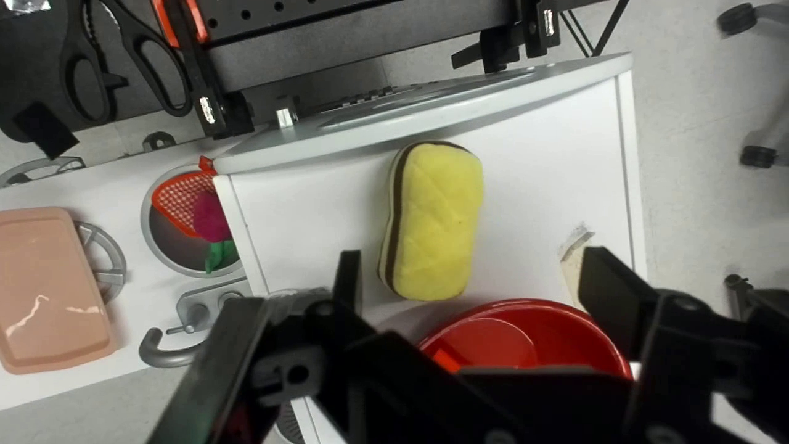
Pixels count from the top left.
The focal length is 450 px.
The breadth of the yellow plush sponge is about 4.8 cm.
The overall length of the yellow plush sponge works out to 8.7 cm.
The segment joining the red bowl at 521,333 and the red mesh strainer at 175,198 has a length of 52.2 cm.
